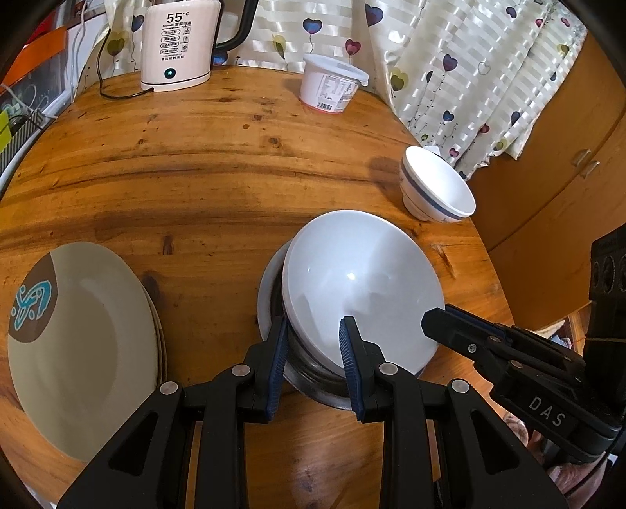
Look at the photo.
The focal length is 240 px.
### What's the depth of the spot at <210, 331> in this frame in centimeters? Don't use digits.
Fifteen centimetres

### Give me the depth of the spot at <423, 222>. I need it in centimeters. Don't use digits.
Twenty-nine centimetres

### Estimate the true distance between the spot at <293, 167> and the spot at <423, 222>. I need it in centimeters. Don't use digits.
Eighteen centimetres

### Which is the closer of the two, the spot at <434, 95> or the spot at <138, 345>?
The spot at <138, 345>

